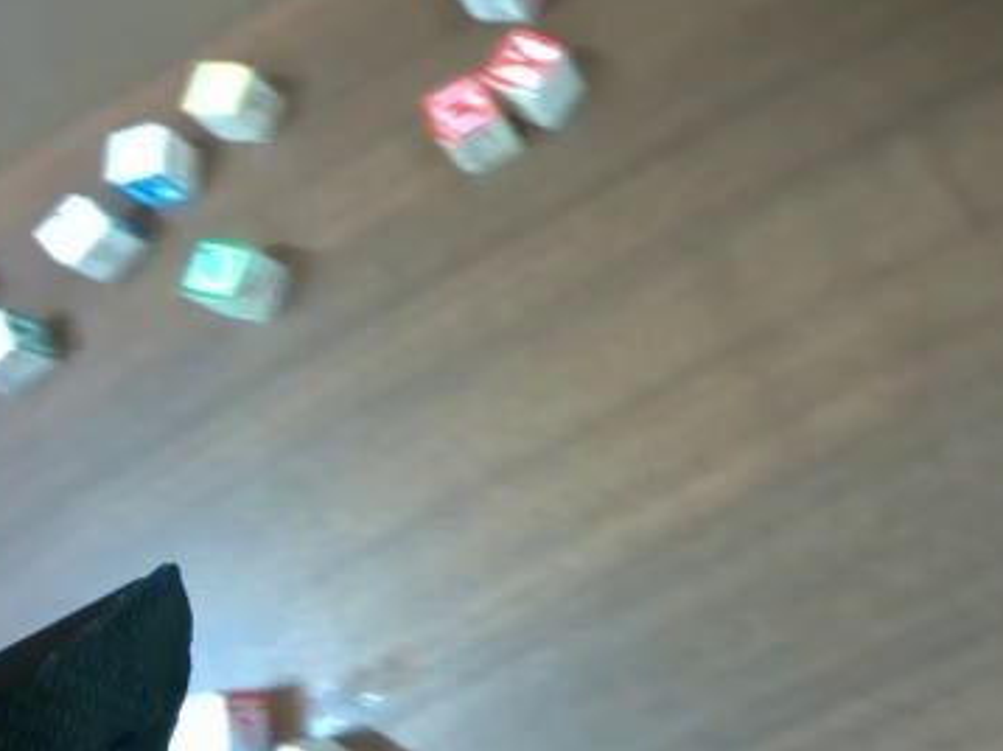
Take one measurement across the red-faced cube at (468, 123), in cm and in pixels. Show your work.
Physical size ≈ 4.3 cm
Opposite edges: (444, 87), (495, 164)
Apparent size = √((495 − 444)² + (164 − 87)²) = 92 px
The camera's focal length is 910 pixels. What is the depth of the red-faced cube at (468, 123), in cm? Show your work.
Depth = focal length × physical size / apparent size = 910 × 4.3 / 92 = 42.5 cm
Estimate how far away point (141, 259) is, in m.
0.486
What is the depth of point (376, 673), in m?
0.368
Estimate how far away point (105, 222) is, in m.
0.463
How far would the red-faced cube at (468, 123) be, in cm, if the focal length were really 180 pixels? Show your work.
Depth = focal length × physical size / apparent size = 180 × 4.3 / 92 = 8.4 cm
